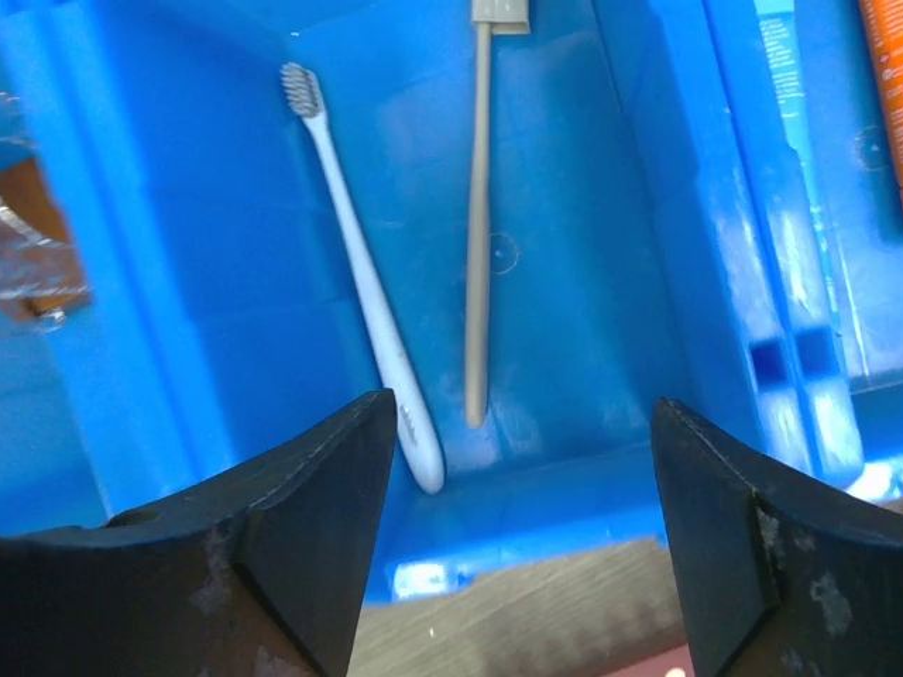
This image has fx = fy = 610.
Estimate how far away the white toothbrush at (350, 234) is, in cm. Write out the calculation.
Actual span ~ 18.3 cm
Opposite edges: (293, 63), (436, 491)
Span in the image = sqrt((436 - 293)**2 + (491 - 63)**2) = 451 px
Depth = focal length * actual span / span in the image = 610 * 18.3 / 451 = 24.8 cm
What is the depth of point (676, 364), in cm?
25.0
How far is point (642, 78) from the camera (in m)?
0.180
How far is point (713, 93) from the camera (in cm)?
13.4
